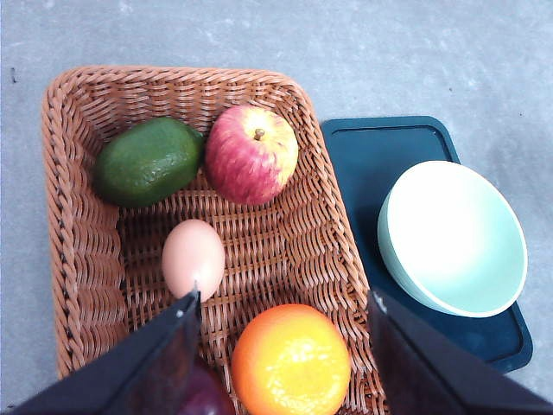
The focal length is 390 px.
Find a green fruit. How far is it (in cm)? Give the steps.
Position in the image: (152, 160)
Edges: (97, 193), (199, 132)
Span in pixels = sqrt((199 - 97)^2 + (193 - 132)^2) = 119 px
Actual span: about 8.5 cm
Depth = focal length * actual span / span in pixels = 390 * 8.5 / 119 = 27.9 cm
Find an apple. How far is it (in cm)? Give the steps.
Position in the image: (252, 143)
Edges: (235, 201), (266, 110)
Span in pixels = sqrt((266 - 235)^2 + (201 - 110)^2) = 96 px
Actual span: about 7.4 cm
Depth = focal length * actual span / span in pixels = 390 * 7.4 / 96 = 30.1 cm
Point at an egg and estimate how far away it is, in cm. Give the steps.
Position in the image: (193, 255)
Edges: (162, 260), (224, 260)
Span in pixels = 224 - 162 = 62 px
Actual span: about 4.2 cm
Depth = focal length * actual span / span in pixels = 390 * 4.2 / 62 = 26.4 cm
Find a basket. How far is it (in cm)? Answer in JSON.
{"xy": [290, 250], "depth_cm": 33.0}
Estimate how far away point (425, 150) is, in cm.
44.2
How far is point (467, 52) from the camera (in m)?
0.540
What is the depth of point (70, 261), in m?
0.230
